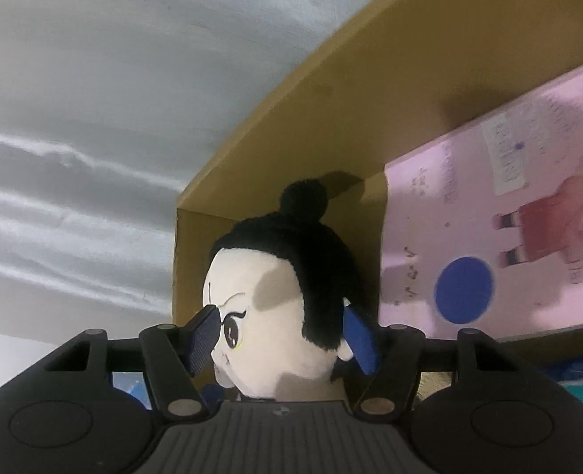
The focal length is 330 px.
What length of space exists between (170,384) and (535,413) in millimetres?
78

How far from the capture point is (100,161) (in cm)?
27.5

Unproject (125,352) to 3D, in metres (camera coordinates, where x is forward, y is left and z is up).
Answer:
(0.077, 0.045, -0.032)

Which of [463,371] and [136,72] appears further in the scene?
[136,72]

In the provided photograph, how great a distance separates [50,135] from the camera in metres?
0.229

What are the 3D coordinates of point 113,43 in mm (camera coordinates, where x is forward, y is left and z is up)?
(170, 120, 133)

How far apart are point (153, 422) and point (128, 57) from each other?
0.748ft

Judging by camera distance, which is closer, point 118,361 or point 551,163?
point 118,361

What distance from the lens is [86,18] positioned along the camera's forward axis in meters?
0.146

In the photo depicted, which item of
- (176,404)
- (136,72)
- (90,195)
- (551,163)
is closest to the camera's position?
(176,404)

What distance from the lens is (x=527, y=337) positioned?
12.6 cm

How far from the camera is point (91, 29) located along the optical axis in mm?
155

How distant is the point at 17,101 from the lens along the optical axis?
18.2 centimetres

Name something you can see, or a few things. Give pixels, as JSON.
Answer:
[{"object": "pink picture book", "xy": [506, 231]}]

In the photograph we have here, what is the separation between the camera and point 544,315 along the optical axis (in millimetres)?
120

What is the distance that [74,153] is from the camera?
25.7 centimetres

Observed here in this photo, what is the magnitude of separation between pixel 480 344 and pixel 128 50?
0.251 meters

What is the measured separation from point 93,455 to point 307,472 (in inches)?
1.39
